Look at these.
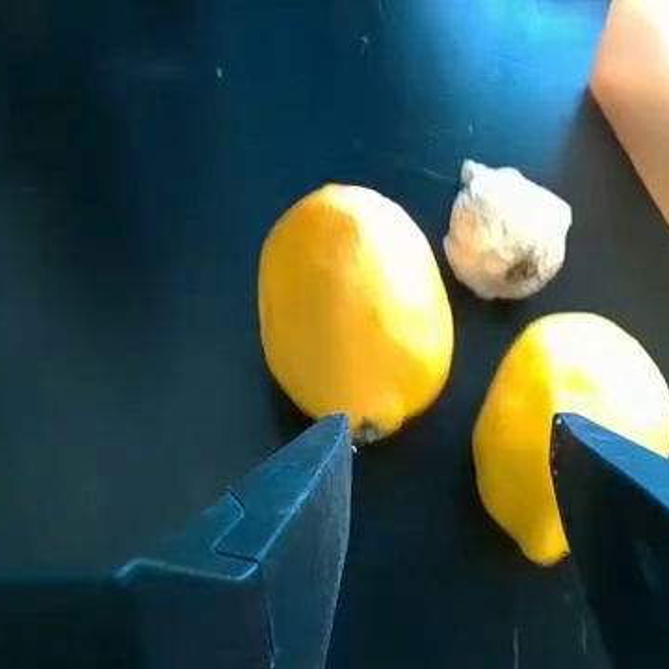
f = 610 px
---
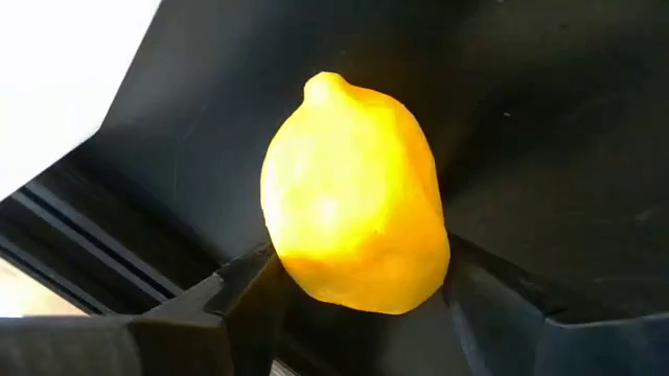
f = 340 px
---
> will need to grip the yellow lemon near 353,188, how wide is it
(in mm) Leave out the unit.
43
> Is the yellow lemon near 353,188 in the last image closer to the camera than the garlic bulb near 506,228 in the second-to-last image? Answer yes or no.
Yes.
